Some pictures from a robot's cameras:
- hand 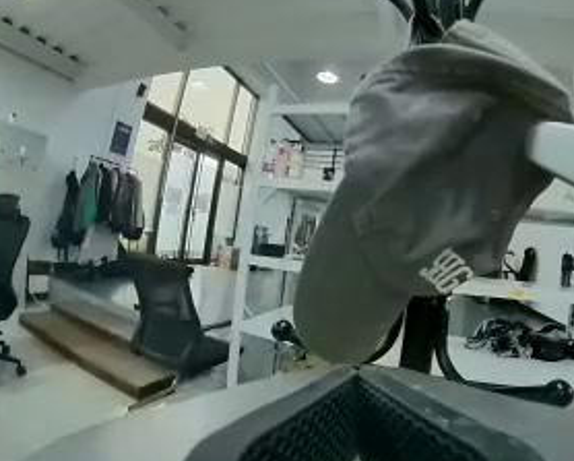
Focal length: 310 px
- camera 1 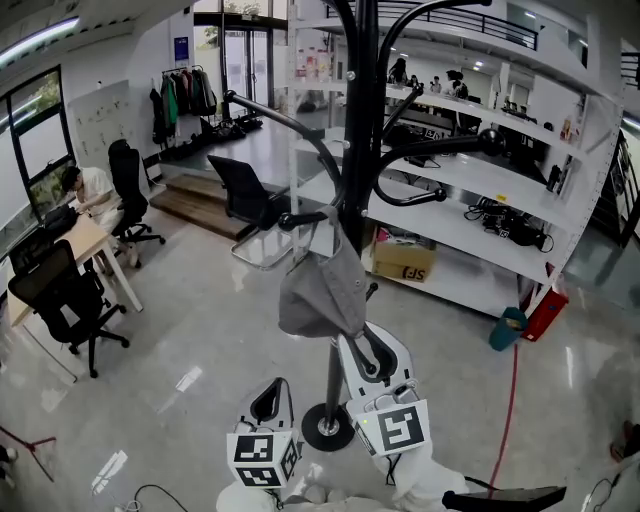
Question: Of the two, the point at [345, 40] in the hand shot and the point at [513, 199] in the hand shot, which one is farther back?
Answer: point at [345, 40] in the hand shot

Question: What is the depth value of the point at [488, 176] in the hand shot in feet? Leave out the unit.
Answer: 0.4

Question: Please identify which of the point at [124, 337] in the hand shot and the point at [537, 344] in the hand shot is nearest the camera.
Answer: point at [537, 344] in the hand shot

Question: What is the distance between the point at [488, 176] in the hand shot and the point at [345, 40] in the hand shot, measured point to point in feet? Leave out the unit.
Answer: 7.9

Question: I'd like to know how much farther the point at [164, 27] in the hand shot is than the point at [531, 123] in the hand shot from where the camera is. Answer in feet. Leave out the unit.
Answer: 7.3

